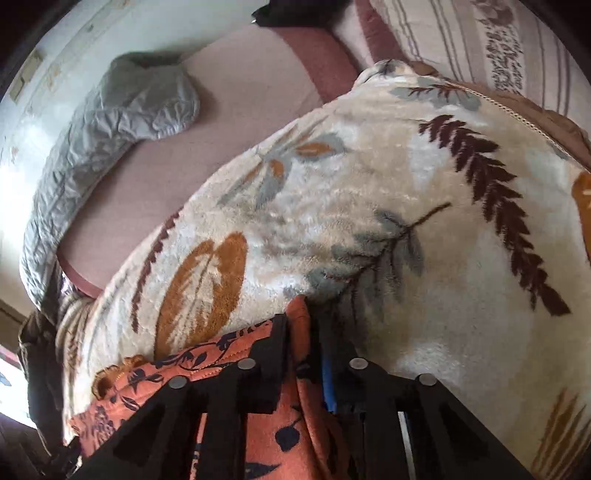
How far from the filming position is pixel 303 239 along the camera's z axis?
16.6cm

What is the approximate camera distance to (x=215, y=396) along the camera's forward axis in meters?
0.06

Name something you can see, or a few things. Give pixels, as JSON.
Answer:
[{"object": "striped fabric", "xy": [480, 41]}]

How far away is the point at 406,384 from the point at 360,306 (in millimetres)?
58

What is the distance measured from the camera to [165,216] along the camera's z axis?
0.35m

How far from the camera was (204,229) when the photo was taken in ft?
0.79

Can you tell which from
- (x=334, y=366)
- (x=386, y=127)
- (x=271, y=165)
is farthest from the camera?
(x=271, y=165)

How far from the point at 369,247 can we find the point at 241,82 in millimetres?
315

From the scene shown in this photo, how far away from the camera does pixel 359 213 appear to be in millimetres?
157

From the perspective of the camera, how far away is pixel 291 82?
276 mm

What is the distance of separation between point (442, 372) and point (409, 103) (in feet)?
0.92

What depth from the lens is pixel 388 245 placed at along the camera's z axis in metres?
0.14

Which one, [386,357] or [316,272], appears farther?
[316,272]

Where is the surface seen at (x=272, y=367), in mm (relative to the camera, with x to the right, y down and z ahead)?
(-11, 41, 80)

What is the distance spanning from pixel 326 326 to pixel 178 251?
220mm

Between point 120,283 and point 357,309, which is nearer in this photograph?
point 357,309

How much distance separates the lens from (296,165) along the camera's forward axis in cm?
22.4

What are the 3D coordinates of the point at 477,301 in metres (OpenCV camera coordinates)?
(0.099, 0.023, 0.096)
